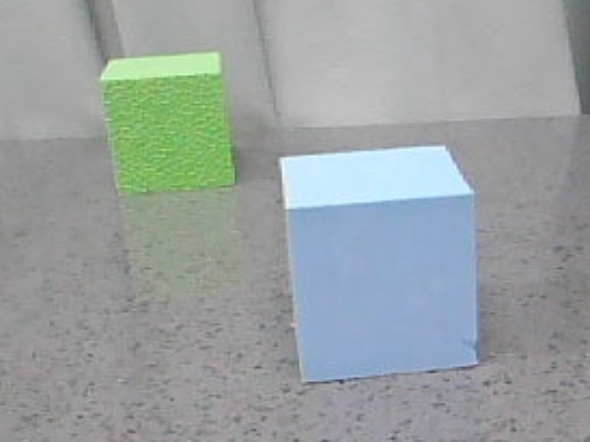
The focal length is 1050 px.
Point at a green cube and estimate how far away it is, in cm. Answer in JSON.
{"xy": [166, 121], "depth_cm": 54.2}
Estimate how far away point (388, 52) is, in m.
0.670
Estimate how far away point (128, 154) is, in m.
0.545
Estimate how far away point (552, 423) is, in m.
0.315
